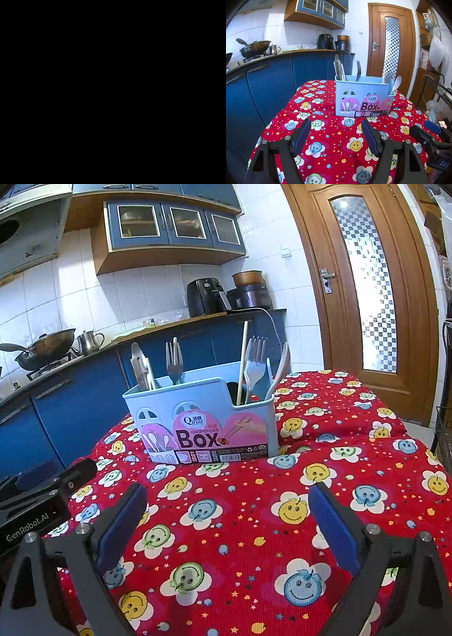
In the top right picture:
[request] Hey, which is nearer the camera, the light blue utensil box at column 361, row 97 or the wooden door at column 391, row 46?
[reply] the light blue utensil box
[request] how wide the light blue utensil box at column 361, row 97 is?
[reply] around 12.5 cm
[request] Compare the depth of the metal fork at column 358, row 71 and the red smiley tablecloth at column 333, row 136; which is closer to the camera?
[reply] the red smiley tablecloth
